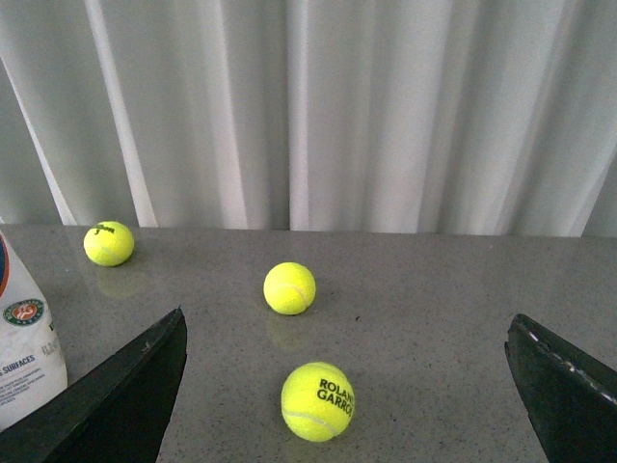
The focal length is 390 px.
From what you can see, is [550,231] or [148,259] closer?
[148,259]

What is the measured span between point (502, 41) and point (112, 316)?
26.47 inches

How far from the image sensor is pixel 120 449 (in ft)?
0.238

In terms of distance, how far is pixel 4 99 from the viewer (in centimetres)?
60.9

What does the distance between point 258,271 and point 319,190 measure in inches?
7.13

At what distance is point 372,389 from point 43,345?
318mm

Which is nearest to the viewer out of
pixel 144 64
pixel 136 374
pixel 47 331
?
pixel 136 374

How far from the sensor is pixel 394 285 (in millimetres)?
570

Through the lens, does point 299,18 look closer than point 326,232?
Yes

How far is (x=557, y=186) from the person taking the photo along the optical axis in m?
0.690

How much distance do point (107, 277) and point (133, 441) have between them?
569 millimetres

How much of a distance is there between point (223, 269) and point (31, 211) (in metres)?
0.443

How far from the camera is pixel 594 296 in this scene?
555 millimetres

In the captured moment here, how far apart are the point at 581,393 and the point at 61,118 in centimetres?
74.1

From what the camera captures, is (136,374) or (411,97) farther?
(411,97)

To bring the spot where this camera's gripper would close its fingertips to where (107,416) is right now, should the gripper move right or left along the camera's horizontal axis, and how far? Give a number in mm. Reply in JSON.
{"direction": "left", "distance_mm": 44}

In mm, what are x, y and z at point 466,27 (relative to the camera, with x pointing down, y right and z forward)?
(-304, 229, 554)

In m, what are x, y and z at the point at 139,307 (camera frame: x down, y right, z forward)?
(0.097, -0.231, 0.520)

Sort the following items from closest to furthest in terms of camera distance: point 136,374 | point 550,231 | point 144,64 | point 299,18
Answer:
point 136,374
point 299,18
point 144,64
point 550,231

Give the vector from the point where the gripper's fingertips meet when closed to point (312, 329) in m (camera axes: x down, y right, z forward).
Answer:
(0.095, -0.003, 0.386)

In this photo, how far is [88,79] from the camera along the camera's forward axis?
0.598 meters

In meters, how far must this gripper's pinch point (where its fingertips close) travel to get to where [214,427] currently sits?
0.327

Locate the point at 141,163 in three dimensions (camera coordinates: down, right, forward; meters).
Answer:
(-0.120, -0.278, 0.633)

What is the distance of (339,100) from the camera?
600 mm

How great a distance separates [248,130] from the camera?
2.017 ft

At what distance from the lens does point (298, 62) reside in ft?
1.804

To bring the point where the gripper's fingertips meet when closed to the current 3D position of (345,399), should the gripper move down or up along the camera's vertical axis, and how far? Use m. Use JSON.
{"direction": "down", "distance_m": 0.124}
